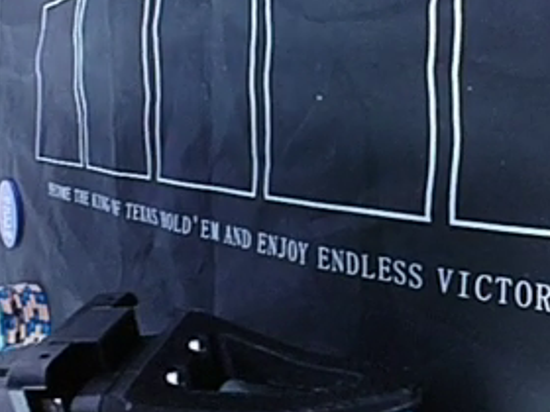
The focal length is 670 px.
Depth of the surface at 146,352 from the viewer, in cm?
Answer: about 18.6 centimetres
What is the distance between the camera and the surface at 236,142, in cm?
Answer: about 24.4 centimetres
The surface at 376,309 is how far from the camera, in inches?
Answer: about 7.8 inches
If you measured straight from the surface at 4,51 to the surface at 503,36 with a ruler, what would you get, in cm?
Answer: about 39.6 centimetres
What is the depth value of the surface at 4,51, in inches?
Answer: about 17.8 inches
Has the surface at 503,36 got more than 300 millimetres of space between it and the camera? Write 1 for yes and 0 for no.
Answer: 0
